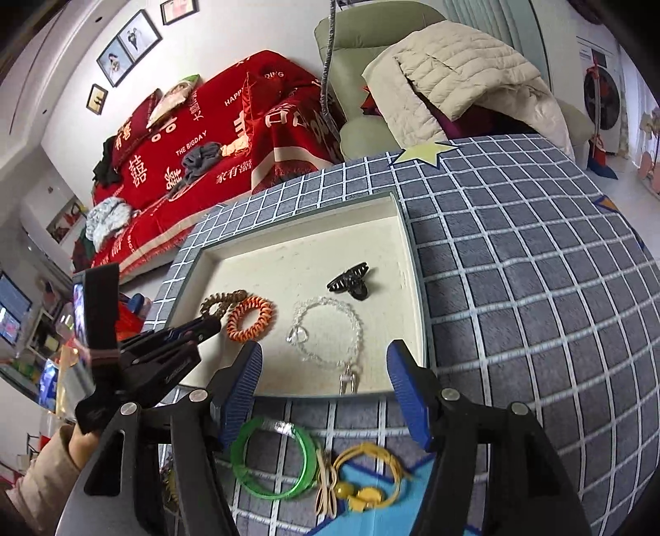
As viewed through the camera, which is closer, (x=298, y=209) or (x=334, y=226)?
(x=334, y=226)

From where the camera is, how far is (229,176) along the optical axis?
1.00 meters

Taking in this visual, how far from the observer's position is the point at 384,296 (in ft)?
0.73

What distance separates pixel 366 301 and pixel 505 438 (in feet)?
0.58

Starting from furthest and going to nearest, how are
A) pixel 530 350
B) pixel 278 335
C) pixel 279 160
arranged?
1. pixel 279 160
2. pixel 278 335
3. pixel 530 350

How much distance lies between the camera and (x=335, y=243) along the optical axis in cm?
29.0

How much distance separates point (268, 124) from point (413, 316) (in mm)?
862

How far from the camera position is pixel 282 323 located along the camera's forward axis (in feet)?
0.81

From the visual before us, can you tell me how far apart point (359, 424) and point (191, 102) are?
1881mm

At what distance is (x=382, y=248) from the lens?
260 millimetres

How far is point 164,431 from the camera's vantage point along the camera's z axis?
2.39 inches

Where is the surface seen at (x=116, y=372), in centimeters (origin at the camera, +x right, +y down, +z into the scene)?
(-14.0, 6.2, 12.2)

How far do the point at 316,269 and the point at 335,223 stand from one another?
0.217 ft

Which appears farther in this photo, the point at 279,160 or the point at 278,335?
the point at 279,160

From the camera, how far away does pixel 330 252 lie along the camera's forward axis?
285 mm

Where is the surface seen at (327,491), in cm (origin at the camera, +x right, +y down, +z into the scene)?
(0.3, 14.7, 13.3)

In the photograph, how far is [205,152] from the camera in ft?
4.00
